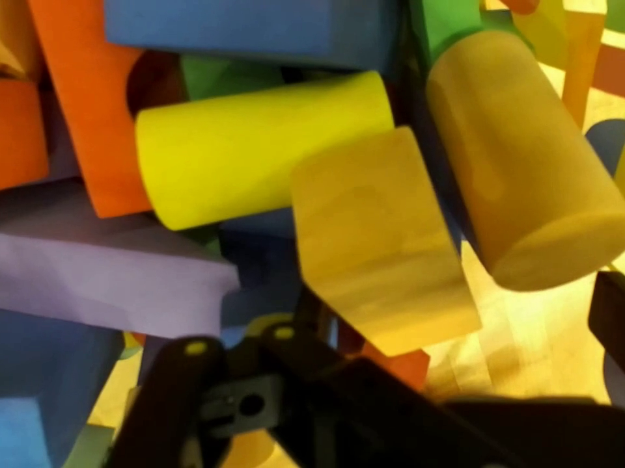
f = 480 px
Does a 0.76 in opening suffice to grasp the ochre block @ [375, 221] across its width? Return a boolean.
False
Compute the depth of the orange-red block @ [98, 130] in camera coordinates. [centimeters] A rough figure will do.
16 cm
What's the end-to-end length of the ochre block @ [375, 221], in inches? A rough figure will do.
3 in
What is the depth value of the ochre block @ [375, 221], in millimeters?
123 mm
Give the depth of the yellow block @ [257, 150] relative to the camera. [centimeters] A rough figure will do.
14 cm
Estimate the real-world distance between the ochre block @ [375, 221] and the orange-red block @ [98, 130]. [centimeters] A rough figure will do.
10 cm
